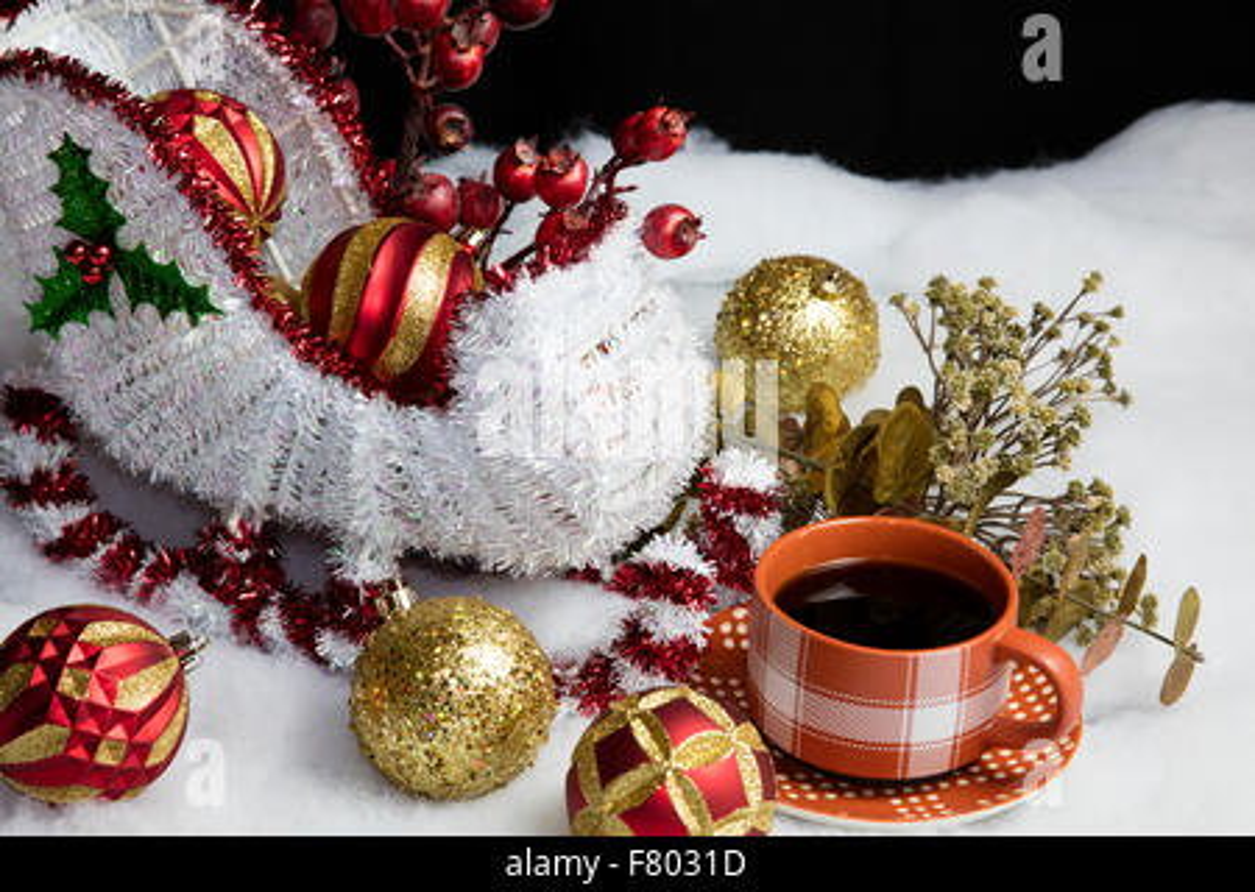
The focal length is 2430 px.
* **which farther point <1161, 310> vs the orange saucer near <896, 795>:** Point <1161, 310>.
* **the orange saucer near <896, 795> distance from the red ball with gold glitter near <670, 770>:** 8.7 cm.
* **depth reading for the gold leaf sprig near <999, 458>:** 91.0 cm.
